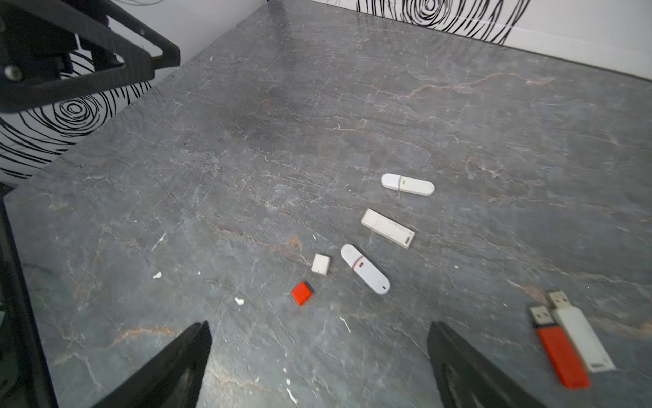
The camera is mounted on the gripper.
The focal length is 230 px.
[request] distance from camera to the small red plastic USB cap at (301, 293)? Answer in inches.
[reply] 9 in
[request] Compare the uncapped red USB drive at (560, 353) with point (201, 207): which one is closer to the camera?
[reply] the uncapped red USB drive at (560, 353)
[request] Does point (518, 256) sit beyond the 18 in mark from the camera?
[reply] no
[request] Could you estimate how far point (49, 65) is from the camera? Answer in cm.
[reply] 16 cm
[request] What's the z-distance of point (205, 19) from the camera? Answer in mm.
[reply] 546 mm
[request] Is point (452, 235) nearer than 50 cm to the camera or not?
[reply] yes
